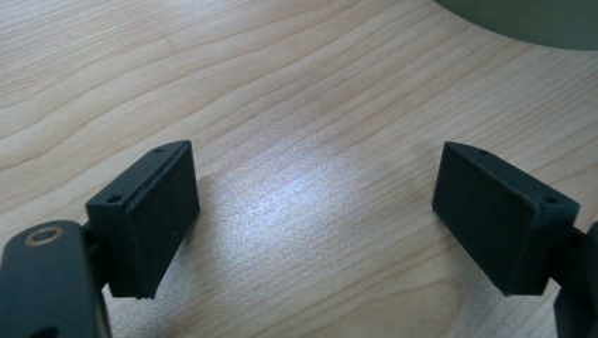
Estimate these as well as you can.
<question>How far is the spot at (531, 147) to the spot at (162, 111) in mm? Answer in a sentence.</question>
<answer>distance from the spot at (531, 147) to the spot at (162, 111) is roughly 140 millimetres</answer>
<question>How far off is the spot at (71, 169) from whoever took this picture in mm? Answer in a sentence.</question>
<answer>As far as I can tell, the spot at (71, 169) is 107 millimetres from the camera.</answer>
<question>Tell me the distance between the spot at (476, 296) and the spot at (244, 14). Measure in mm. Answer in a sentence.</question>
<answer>The distance of the spot at (476, 296) from the spot at (244, 14) is about 142 millimetres.</answer>
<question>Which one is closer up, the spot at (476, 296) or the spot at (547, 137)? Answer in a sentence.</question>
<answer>Weighing the spot at (476, 296) against the spot at (547, 137) for camera distance, the nearer is the spot at (476, 296).</answer>
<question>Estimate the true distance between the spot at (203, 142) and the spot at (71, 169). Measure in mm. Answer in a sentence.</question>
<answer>The segment joining the spot at (203, 142) and the spot at (71, 169) has a length of 47 millimetres.</answer>
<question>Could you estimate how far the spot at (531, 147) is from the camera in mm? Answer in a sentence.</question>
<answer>From the viewpoint of this photo, the spot at (531, 147) is 114 millimetres away.</answer>
